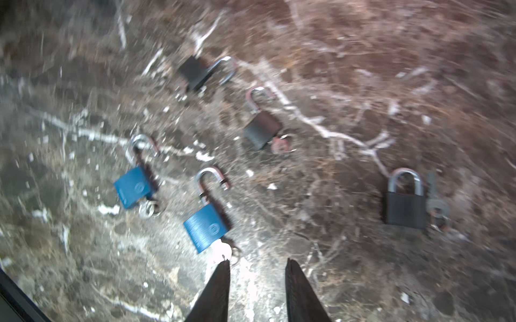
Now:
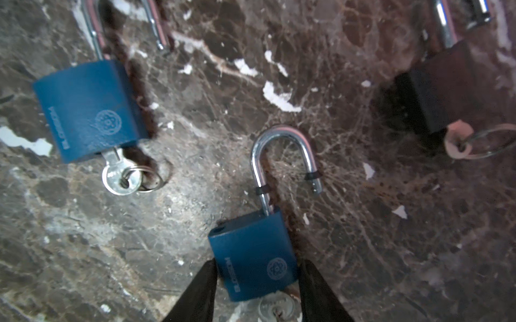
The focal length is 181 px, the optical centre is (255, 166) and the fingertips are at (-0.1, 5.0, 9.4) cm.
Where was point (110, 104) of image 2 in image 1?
[139, 180]
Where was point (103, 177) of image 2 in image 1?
[139, 212]
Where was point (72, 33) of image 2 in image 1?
[125, 161]
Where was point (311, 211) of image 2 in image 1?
[230, 200]
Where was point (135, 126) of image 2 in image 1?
[149, 186]
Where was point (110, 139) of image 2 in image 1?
[140, 194]
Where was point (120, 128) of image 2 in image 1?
[143, 188]
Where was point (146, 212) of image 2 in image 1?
[158, 225]
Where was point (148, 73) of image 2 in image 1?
[152, 166]
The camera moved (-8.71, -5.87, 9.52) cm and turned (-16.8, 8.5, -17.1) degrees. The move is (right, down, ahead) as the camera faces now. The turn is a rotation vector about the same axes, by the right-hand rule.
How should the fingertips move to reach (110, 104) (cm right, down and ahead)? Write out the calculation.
Match in image 1: (139, 180)
Lens distortion: small, but non-square pixels can throw off triangulation
Depth by eye ≈ 7.9 cm
Right of the camera = (x - centre x) * depth / focal length = (110 - 255) * 7.9 / 181 = -6.3 cm
Down from the camera = (y - centre y) * depth / focal length = (104 - 166) * 7.9 / 181 = -2.7 cm
Offset = (right, down, depth) - fingertips = (-6.3, -2.7, 7.9) - (-0.1, 5.0, 9.4) = (-6.2, -7.7, -1.5) cm
Between the fingers? no
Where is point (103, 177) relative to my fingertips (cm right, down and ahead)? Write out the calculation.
Match in image 1: (139, 212)
Lens distortion: small
Without the rotation = (139, 212) rotated by (16.8, -8.5, 17.1) degrees = (96, 116)
Shift in y = 116 - 177 = -61 px
Pixels from centre = 116 - 166 = -50 px
Depth = (focal length * move down - pixels from centre * move ahead) / shift = (181 * (-5.87) - (-50) * 9.52) / (-61) = (-1062.47 - (-476)) / (-61) = -586.47 / (-61) = 9.6 cm
Right of the camera = (x - centre x) * depth / focal length = (103 - 255) * 9.6 / 181 = -8.1 cm
Down from the camera = (y - centre y) * depth / focal length = (177 - 166) * 9.6 / 181 = 0.6 cm
Offset = (right, down, depth) - fingertips = (-8.1, 0.6, 9.6) - (-0.1, 5.0, 9.4) = (-8.0, -4.4, 0.2) cm
Between the fingers? no
